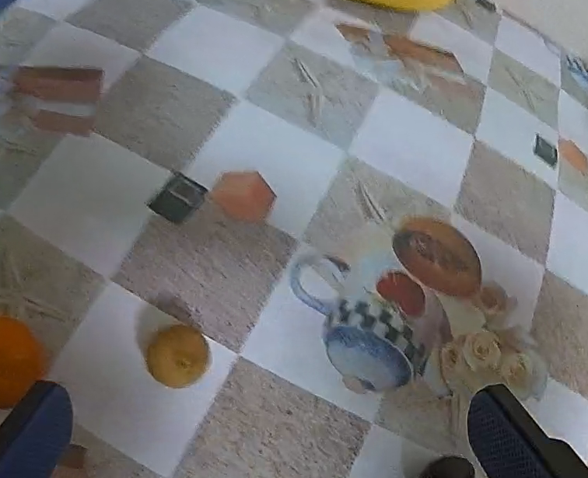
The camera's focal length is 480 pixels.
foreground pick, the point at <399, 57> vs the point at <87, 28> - The point at <87, 28>
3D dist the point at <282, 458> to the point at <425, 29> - 31 centimetres
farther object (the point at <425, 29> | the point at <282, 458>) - The point at <425, 29>
